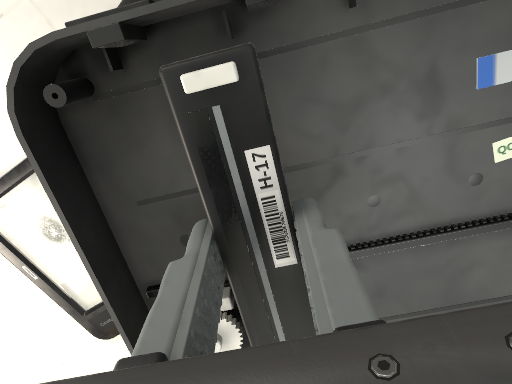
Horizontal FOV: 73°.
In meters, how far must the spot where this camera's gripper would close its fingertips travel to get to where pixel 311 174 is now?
0.057

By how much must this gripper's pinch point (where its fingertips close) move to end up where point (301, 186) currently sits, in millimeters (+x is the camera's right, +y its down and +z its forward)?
(25, -19, 45)

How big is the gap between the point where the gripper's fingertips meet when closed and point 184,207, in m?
0.067

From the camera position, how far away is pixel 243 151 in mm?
121

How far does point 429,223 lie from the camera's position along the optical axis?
0.674 ft

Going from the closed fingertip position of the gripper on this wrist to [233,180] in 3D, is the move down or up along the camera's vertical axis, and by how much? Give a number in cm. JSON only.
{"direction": "up", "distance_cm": 2.0}

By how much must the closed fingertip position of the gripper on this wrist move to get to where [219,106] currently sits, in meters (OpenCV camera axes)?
(-0.013, -0.044, -0.038)

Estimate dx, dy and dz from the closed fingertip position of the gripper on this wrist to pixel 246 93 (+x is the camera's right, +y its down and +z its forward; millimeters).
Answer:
(-4, -48, -39)

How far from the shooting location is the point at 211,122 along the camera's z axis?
0.117 metres

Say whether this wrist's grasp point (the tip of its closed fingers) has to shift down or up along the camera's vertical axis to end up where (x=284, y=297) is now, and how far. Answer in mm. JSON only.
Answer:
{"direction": "down", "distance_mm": 28}

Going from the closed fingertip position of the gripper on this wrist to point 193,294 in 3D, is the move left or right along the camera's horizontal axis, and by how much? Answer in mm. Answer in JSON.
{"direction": "left", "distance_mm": 20}

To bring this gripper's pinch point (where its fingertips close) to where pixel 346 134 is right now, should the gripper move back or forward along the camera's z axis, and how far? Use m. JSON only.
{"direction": "forward", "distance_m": 0.033}

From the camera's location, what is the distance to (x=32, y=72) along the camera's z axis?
0.501ft

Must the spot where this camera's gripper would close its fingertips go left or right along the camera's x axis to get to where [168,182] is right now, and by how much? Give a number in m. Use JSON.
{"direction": "left", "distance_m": 0.051}

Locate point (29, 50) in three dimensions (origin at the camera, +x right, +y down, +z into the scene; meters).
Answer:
(-0.091, -0.057, 0.140)

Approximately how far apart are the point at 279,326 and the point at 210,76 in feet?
0.349

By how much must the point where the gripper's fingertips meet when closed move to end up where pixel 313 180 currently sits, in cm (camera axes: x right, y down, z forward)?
(3.1, -2.2, 4.3)

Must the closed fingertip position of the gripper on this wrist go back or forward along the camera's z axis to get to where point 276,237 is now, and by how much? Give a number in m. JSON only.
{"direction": "back", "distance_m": 0.018}

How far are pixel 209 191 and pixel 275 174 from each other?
0.025 meters

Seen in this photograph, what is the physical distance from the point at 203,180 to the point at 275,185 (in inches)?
1.02
